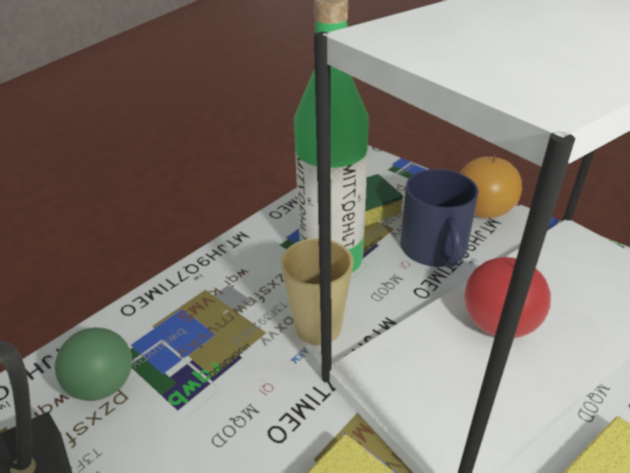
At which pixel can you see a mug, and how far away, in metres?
[438,223], 0.611 metres

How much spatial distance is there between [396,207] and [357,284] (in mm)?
143

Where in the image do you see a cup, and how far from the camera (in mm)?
[308,295], 505 mm

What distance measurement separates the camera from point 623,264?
62.2 centimetres

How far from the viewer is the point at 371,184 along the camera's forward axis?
73.7 cm

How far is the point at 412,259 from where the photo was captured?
0.660 metres

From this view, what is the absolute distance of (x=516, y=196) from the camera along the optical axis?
0.684 metres

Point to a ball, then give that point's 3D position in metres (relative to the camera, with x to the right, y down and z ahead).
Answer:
(93,364), at (-0.194, 0.111, 0.476)

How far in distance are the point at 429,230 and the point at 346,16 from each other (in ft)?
0.833

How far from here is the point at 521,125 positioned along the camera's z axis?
0.768ft

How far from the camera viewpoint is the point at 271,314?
596mm

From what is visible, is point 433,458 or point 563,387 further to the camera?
point 563,387

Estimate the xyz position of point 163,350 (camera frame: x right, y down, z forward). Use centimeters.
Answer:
(-15.5, 11.7, 56.0)

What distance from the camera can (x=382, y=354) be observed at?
53.0cm

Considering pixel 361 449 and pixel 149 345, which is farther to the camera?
pixel 149 345

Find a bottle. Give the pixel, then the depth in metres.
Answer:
(343, 149), 0.534 metres

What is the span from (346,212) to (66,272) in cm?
179.3

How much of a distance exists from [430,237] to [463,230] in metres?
0.038

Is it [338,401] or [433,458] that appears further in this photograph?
[338,401]

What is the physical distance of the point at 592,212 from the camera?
2301mm

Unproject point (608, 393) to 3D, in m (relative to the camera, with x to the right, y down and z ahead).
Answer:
(0.274, 0.146, 0.508)
